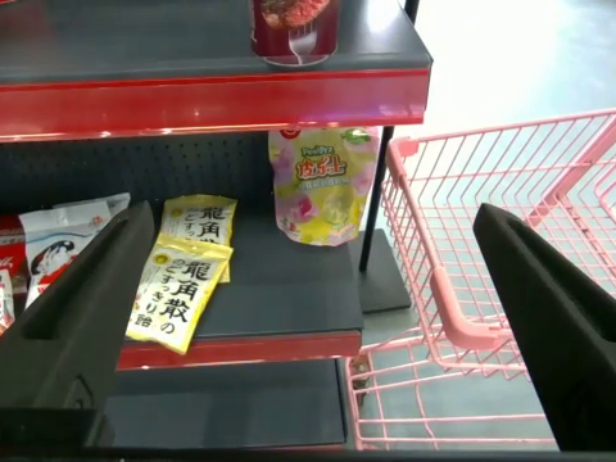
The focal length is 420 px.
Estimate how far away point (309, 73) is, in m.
0.300
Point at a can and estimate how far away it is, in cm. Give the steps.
Position in the image: (294, 25)
Edges: (252, 34), (336, 34)
Size in the image = 336 − 252 = 84 px
Actual size ≈ 5.9 cm
Depth = focal length × actual size ÷ size in the image = 420 × 5.9 ÷ 84 = 29.5 cm
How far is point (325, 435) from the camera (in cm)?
90.0
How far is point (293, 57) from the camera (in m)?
0.295
